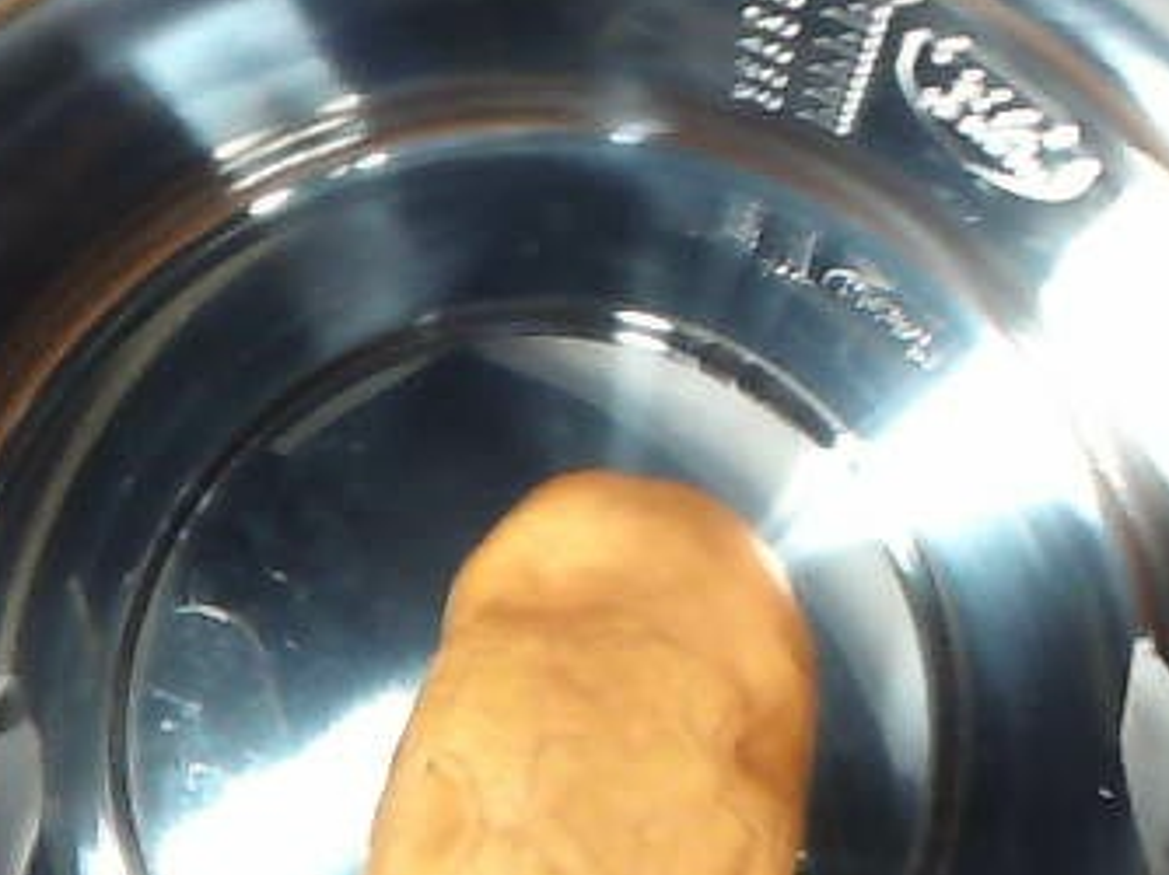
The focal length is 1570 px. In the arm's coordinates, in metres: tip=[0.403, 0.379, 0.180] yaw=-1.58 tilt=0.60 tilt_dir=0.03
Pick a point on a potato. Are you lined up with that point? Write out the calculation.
Potato: at (586, 827)
Where the gripper would land if lowered vertically: (599, 742)
Error right in the picture: about -0.001 m
Error up in the picture: about -0.010 m
Picture right, in the arm's axes = (cos(yaw), sin(yaw)) = (cos(-1.58), sin(-1.58)) = (-0.009, -1.000)
Picture up, in the arm's axes = (-sin(yaw), cos(yaw)) = (1.000, -0.009)
Move = error right * picture right + error up * picture up = -0.001 * (-0.009, -1.000) + (-0.010) * (1.000, -0.009) = (-0.010, 0.001) m
Target = tip + move = (0.403, 0.379) + (-0.010, 0.001) = (0.393, 0.380) m
Distance to move = sqrt((-0.010)^2 + 0.001^2) = 0.010 m
Lined up (within 0.02 m)? 0.010 < 0.02, so yes
